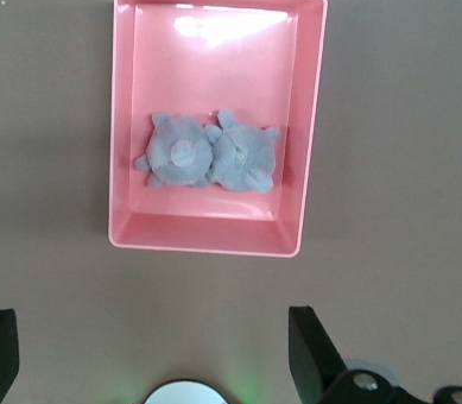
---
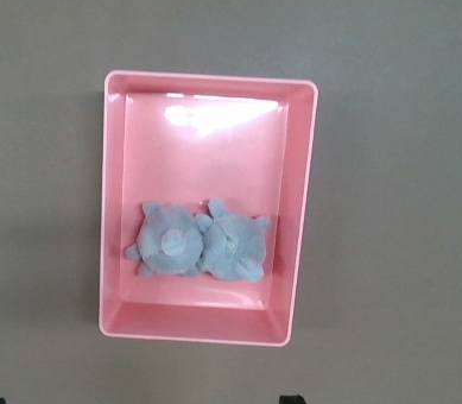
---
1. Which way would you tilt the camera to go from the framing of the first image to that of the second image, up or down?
up
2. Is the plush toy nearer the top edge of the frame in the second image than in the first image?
no
